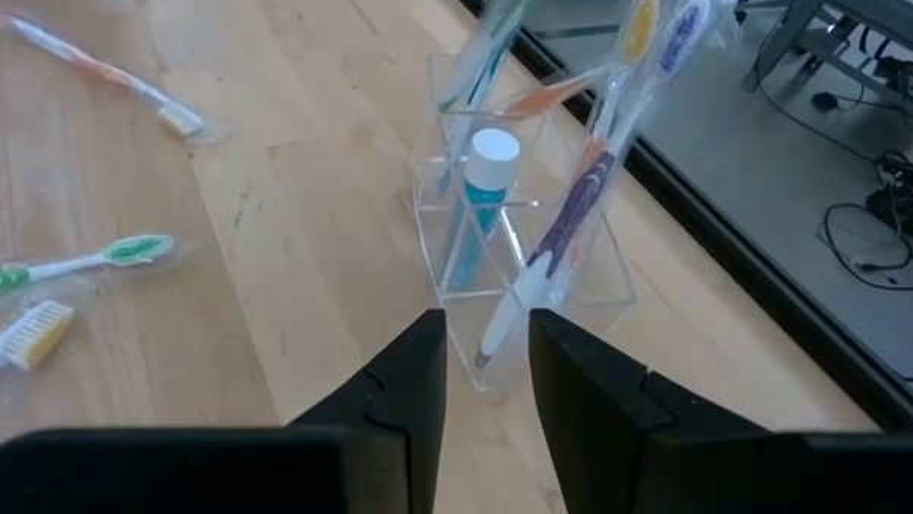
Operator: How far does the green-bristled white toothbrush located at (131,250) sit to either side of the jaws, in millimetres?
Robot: From here, 170 millimetres left.
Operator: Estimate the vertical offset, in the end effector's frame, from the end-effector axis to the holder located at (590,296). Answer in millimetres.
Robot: Move the gripper 80 millimetres down.
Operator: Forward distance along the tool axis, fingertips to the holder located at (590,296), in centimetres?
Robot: The holder located at (590,296): 17.4 centimetres.
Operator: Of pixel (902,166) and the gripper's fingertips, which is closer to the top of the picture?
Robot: Pixel (902,166) is closer to the top edge than the gripper's fingertips.
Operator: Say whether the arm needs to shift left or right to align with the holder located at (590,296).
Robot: For the holder located at (590,296), it's right.
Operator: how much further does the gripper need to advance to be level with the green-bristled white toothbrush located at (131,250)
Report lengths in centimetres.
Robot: Something like 13.7 centimetres.
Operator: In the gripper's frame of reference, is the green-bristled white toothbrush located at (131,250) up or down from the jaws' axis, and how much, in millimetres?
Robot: Go 36 millimetres down.
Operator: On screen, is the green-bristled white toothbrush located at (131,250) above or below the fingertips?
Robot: The green-bristled white toothbrush located at (131,250) appears above the fingertips in the shot.
